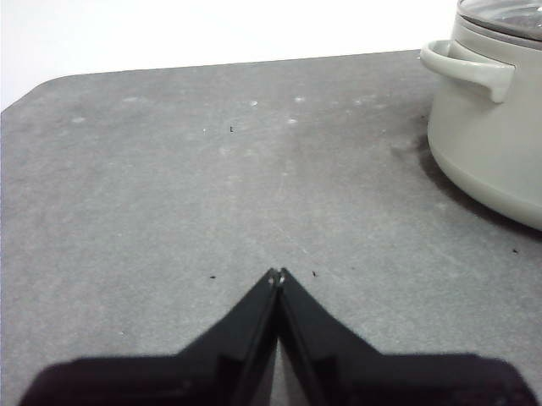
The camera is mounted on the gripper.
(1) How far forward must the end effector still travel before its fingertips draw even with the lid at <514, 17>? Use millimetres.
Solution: Approximately 273 mm.
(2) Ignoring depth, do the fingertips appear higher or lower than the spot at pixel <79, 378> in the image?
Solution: In the image, the fingertips appear higher than the spot at pixel <79, 378>.
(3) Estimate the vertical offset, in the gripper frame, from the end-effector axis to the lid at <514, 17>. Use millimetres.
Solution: The gripper should go 109 mm up.
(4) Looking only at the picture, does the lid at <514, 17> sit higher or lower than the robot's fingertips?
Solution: The lid at <514, 17> is higher in the picture.
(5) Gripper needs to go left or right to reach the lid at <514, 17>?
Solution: The lid at <514, 17>? right.
